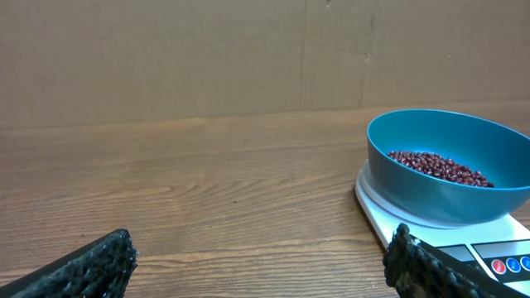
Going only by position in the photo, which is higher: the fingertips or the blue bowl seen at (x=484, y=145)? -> In the photo, the blue bowl seen at (x=484, y=145) appears higher than the fingertips.
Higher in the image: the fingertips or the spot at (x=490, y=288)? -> In the image, the fingertips appear higher than the spot at (x=490, y=288).
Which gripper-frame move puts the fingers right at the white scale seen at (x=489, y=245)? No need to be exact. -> The move that takes the tool tip to the white scale, in its own frame, is 9 inches right, 5 inches down and 5 inches forward.
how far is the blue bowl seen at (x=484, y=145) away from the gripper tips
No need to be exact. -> The Euclidean distance from the gripper fingertips to the blue bowl is 14 inches.
